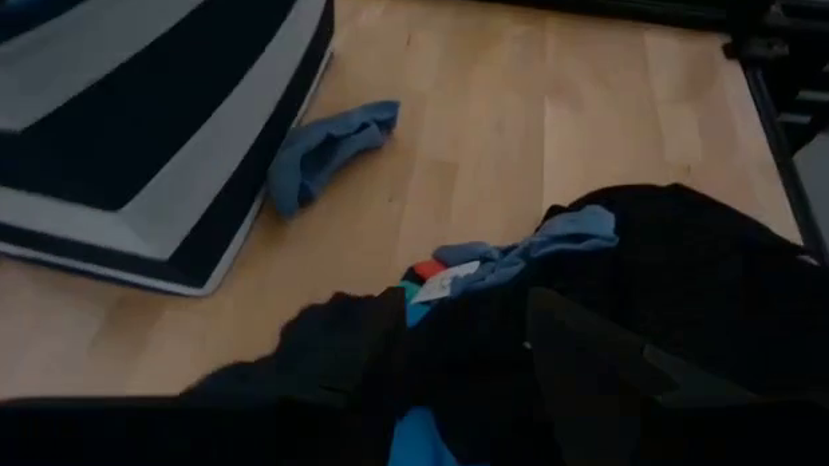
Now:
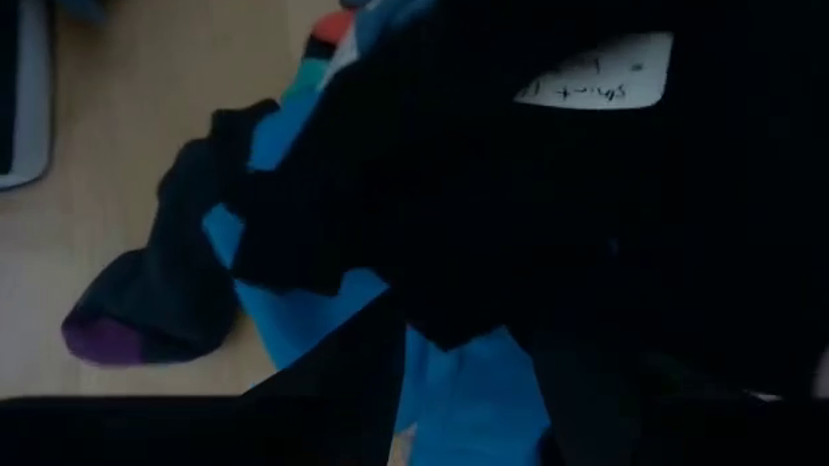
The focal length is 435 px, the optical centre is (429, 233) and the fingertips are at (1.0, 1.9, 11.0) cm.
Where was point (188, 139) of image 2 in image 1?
[310, 302]
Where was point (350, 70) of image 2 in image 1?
[443, 308]
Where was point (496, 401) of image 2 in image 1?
out of view
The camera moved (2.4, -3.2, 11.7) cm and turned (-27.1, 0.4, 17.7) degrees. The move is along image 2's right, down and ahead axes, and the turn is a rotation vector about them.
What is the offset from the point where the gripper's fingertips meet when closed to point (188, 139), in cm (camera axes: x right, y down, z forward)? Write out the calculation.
Same point in image 1: (310, 302)
Lens distortion: small
Without the rotation = (310, 302) rotated by (27.1, -0.4, -17.7) degrees = (299, 130)
Disparity in x = 299 - 188 = 111 px
Pixels from centre = 299 - 429 = -130 px
Depth = (focal length × move right - pixels from centre × move ahead) / disparity = (435 × 2.4 - (-130) × 11.7) / 111 = (1044 - (-1521)) / 111 = 2565 / 111 = 23.1 cm
Right of the camera = (x - centre x) × depth / focal length = (188 - 429) × 23.1 / 435 = -12.8 cm
Down from the camera = (y - centre y) × depth / focal length = (139 - 233) × 23.1 / 435 = -5.0 cm
From the fingertips = (right, down, depth) - fingertips = (-12.8, -5.0, 23.1) - (1.0, 1.9, 11.0) = (-13.8, -6.9, 12.1) cm
Between the fingers? no
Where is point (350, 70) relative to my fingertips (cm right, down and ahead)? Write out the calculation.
Same point in image 1: (443, 308)
Lens distortion: small
Without the rotation = (443, 308) rotated by (27.1, -0.4, -17.7) degrees = (430, 93)
Disparity in x = 430 - 350 = 80 px
Pixels from centre = 430 - 429 = 1 px
Depth = (focal length × move right - pixels from centre × move ahead) / disparity = (435 × 2.4 - 1 × 11.7) / 80 = (1044 - 11.7) / 80 = 1032.3 / 80 = 12.9 cm
Right of the camera = (x - centre x) × depth / focal length = (350 - 429) × 12.9 / 435 = -2.3 cm
Down from the camera = (y - centre y) × depth / focal length = (70 - 233) × 12.9 / 435 = -4.8 cm
From the fingertips = (right, down, depth) - fingertips = (-2.3, -4.8, 12.9) - (1.0, 1.9, 11.0) = (-3.3, -6.7, 1.9) cm
Between the fingers? no
